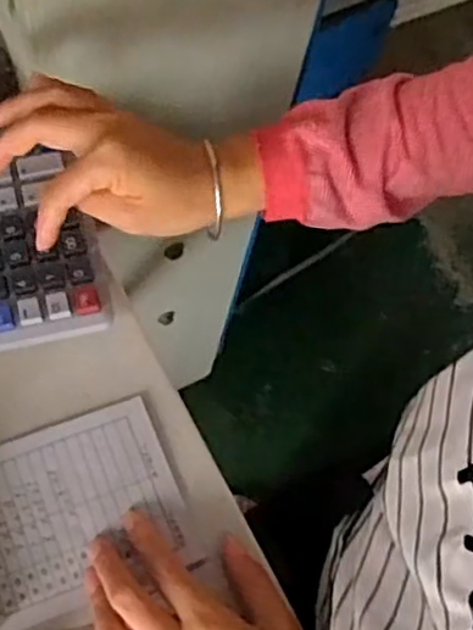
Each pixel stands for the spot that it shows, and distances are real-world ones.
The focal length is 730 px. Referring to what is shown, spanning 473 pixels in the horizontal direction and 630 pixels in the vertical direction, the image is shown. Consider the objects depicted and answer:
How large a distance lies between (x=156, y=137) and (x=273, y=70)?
239 mm

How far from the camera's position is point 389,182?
1.430ft

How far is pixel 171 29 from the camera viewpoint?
52.1 centimetres

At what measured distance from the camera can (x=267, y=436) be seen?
1340 mm

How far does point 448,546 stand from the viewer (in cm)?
24.3

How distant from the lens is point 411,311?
1.51 metres

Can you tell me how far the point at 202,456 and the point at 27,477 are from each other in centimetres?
11.0

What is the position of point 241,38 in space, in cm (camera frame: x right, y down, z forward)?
(0.0, -21.2, 57.4)

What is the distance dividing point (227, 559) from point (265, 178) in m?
0.22

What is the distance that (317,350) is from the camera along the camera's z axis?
4.696 ft

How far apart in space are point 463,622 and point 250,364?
1.15 meters

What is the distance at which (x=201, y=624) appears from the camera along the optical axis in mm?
370

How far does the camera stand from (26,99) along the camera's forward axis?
0.41 meters

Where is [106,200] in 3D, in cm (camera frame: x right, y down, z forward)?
(-7.5, -6.4, 40.4)

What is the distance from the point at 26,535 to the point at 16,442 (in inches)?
2.23

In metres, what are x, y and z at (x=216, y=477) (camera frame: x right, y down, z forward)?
(-0.015, 0.102, 0.454)

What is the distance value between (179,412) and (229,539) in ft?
0.28

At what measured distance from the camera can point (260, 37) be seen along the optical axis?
0.58 metres
